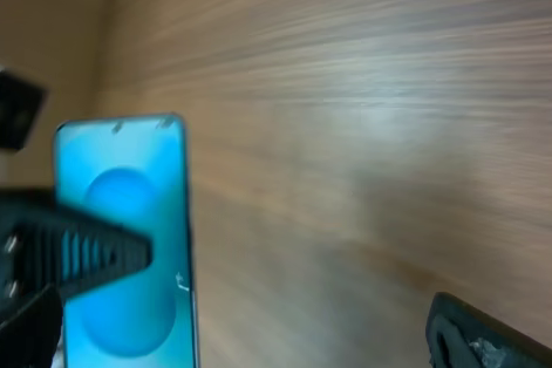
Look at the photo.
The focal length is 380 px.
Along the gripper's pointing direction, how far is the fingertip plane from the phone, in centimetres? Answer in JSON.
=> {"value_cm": 9.6}
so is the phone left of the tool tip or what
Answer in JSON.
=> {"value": true}
